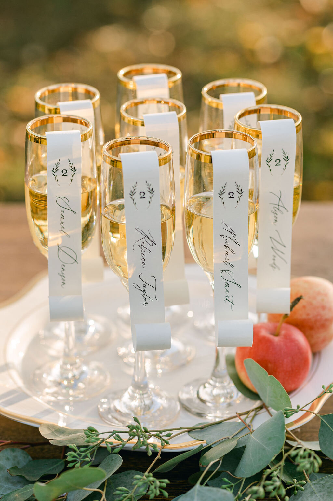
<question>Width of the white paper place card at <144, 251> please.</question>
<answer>roughly 0.9 inches</answer>
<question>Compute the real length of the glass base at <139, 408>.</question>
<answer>roughly 2.6 inches</answer>
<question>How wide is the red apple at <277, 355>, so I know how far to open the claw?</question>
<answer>roughly 2.4 inches</answer>
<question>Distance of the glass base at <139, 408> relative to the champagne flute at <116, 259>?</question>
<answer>roughly 5.4 inches</answer>
